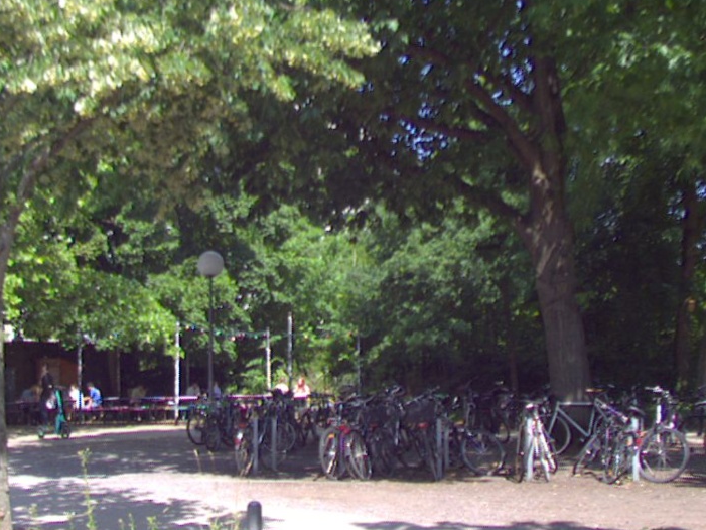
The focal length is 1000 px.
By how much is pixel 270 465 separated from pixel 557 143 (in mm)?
6139

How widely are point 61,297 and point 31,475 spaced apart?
1332 centimetres

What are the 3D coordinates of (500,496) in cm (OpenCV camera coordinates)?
(159, 246, 1102)

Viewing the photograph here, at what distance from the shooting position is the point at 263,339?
3556 cm

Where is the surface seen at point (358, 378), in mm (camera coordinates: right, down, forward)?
(136, 3520, 32118)

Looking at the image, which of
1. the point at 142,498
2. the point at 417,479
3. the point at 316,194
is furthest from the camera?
the point at 316,194

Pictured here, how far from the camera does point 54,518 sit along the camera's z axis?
993cm

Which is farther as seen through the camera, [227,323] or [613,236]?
[227,323]

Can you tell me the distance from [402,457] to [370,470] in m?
0.48

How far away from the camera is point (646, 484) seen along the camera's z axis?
1237 centimetres

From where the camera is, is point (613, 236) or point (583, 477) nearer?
point (583, 477)

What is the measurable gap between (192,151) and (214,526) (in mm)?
3510

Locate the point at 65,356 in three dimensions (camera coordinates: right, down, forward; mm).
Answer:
(-11268, 3422, 38278)

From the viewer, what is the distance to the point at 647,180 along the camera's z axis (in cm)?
2708

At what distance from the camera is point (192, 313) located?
31.0 metres

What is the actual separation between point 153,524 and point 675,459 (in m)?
9.03

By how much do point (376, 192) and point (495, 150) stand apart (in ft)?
18.6

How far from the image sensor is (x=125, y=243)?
37634 mm

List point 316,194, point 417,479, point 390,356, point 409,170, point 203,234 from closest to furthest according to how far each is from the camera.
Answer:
point 417,479 → point 409,170 → point 316,194 → point 390,356 → point 203,234

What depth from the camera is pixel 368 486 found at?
41.0ft

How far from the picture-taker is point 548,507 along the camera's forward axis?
10.4 meters

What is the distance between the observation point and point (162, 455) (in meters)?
17.6

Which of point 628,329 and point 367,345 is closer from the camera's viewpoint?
point 628,329
